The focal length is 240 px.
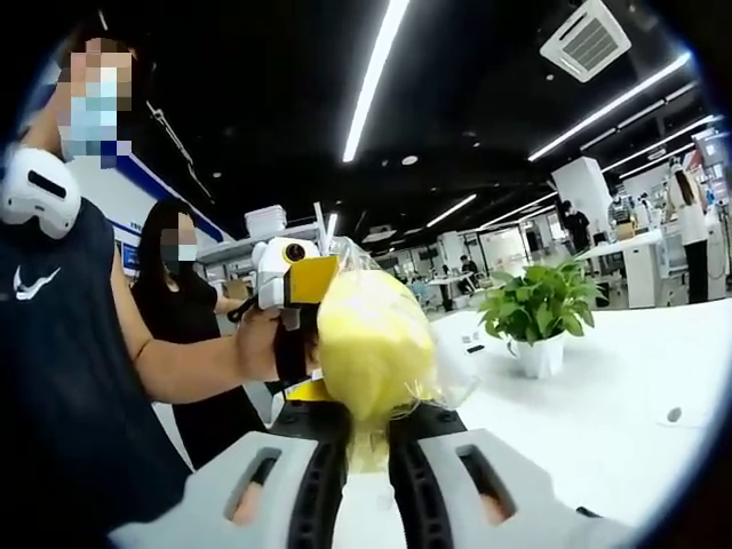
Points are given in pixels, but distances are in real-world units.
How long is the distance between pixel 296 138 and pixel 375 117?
2.909ft

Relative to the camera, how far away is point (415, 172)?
3543 millimetres

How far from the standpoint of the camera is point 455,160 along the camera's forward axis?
3.367 meters

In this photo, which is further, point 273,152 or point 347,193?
point 347,193

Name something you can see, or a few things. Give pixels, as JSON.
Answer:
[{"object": "white table", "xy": [595, 423]}, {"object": "soft yellow silicone block", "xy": [373, 343]}, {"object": "thin clear film", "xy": [448, 378]}]

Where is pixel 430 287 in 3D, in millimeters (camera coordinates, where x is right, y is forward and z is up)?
(1413, 5322, -403)

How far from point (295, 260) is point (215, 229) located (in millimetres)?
3538

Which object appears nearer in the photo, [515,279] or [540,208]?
[515,279]

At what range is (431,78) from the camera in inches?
65.94

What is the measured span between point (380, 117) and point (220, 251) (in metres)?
2.115

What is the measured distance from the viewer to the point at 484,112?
221.3 cm

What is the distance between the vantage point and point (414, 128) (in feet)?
8.129

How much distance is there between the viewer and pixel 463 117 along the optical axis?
231.5cm

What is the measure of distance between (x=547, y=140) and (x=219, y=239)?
5479 mm

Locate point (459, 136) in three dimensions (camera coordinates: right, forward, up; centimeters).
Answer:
(122.8, 272.8, 179.5)

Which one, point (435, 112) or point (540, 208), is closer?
point (435, 112)

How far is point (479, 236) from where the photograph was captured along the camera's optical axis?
4.945m

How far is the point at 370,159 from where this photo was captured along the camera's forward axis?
3.007 metres
